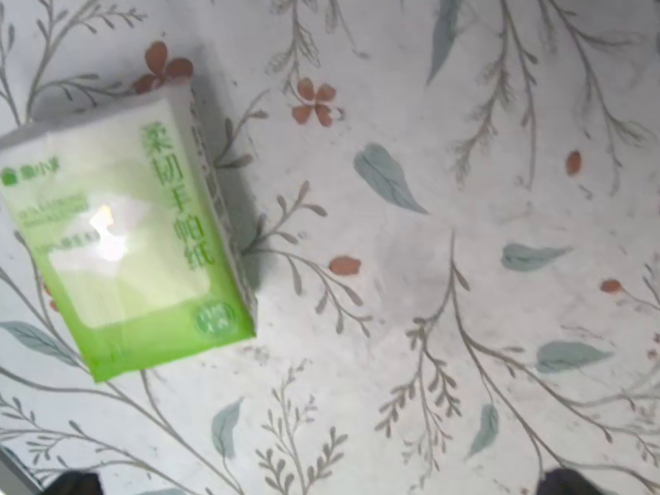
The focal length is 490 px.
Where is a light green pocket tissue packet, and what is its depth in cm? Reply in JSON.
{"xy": [110, 194], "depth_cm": 13.0}
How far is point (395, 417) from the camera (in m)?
0.20
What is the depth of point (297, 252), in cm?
17.2
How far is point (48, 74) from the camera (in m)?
0.15
